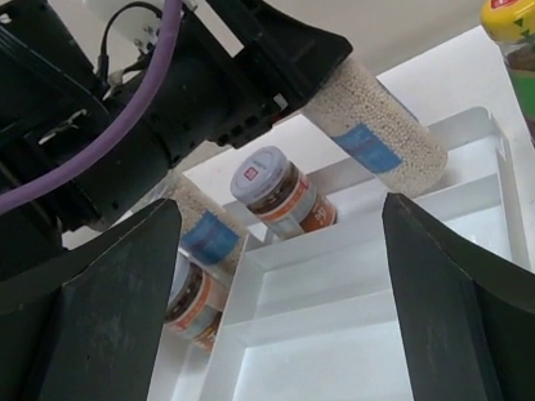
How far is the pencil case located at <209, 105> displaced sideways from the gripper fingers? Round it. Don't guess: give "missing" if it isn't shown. missing
Locate a red-label jar with one point. Don't guess: give "missing" if it isn't shown. <276, 192>
Lateral offset, tool tip to the grey-lidded jar located at <379, 137>? Round it. Don't guess: give "missing" if it isn't shown. 7 cm to the right.
